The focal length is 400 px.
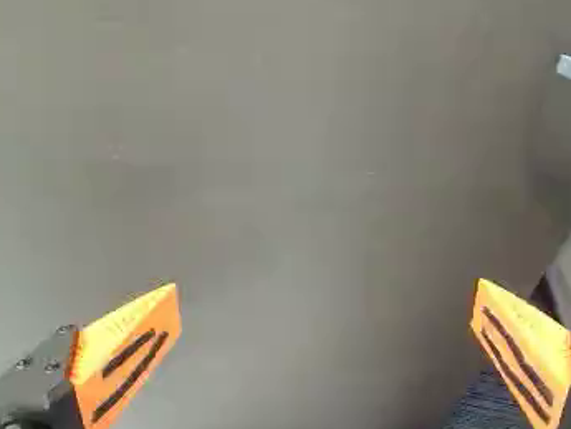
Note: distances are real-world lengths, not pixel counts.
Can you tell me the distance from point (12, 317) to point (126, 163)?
195 millimetres

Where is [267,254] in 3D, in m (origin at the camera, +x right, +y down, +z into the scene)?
(-0.018, 0.039, 0.398)

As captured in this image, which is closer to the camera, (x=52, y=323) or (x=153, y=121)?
(x=153, y=121)

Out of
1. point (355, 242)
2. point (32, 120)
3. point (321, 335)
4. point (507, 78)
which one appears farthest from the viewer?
point (321, 335)

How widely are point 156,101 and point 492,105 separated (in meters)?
0.28

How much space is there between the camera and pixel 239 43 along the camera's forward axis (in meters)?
0.26

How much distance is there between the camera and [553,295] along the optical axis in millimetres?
1258

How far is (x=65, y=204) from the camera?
313 mm

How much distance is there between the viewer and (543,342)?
0.420 ft

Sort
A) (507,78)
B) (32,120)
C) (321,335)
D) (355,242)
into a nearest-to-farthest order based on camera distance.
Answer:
(32,120)
(507,78)
(355,242)
(321,335)

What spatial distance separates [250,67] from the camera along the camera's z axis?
27.3 cm

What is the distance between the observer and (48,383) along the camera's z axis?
12.1 cm

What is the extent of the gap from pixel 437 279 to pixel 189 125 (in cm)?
37.4

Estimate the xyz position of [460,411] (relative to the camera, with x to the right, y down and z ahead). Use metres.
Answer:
(0.473, 0.531, 1.040)

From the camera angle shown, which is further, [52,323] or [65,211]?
[52,323]

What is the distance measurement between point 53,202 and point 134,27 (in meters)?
0.15

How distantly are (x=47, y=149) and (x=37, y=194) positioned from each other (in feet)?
0.13

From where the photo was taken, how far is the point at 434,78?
311 millimetres

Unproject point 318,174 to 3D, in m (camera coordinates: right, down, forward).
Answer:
(0.029, -0.036, 0.348)

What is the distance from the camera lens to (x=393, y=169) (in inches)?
14.35

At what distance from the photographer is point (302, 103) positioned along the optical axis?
299 millimetres

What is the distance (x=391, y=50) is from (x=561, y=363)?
23.9 centimetres

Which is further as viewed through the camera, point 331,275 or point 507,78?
point 331,275
